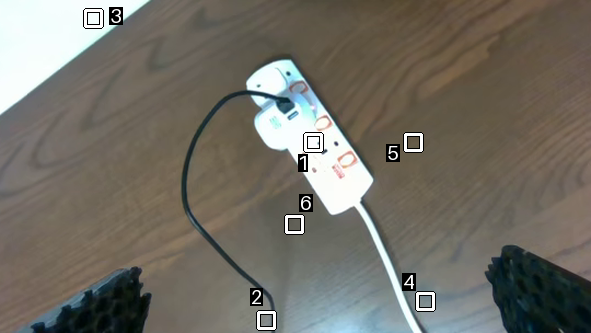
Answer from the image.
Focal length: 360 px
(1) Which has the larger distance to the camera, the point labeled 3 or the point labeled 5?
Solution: the point labeled 3
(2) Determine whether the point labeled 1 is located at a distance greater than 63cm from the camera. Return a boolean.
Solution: false
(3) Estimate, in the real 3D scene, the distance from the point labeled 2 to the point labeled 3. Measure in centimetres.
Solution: roughly 48cm
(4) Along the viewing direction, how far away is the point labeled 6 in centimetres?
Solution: roughly 45cm
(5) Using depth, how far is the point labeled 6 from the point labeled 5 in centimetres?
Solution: roughly 18cm
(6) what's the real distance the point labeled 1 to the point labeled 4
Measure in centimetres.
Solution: roughly 23cm
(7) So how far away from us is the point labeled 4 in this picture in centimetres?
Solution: roughly 41cm
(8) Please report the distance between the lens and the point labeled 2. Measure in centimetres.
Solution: roughly 45cm
